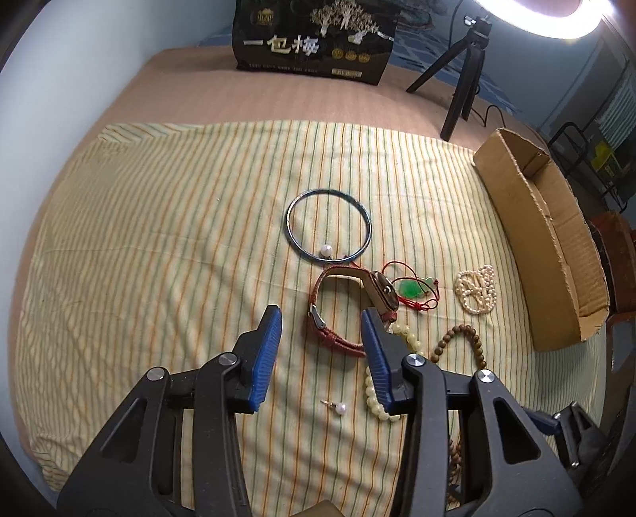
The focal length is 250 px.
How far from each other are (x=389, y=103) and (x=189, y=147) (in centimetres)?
27.4

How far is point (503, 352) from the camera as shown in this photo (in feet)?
0.537

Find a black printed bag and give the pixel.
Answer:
(314, 40)

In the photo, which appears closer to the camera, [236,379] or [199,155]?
[236,379]

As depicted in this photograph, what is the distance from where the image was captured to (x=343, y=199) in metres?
0.206

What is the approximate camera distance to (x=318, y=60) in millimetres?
282

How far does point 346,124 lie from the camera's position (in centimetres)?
25.0

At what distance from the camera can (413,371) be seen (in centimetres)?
6.8

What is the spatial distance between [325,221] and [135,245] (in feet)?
0.528

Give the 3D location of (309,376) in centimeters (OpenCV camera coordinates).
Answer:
(-0.6, 8.2, 14.5)

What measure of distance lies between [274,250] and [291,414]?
0.117 metres

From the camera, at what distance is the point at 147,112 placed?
233mm

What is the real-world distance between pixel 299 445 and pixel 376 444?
0.174 ft

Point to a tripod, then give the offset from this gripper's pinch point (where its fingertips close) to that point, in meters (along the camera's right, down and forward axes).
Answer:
(465,72), offset (0.199, -0.276, 0.088)

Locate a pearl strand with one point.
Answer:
(477, 288)

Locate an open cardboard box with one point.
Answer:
[533,239]

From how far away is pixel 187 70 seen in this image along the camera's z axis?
288mm

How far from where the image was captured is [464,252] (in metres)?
0.201

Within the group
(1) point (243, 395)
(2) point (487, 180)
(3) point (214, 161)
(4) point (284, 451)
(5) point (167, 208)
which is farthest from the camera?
(2) point (487, 180)

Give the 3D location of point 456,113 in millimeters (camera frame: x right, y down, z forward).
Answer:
(192, -192, 262)

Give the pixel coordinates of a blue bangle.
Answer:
(329, 225)

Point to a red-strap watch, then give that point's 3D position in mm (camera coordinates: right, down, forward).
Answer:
(350,302), at (22, 36, 170)

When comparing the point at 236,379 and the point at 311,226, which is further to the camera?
the point at 311,226
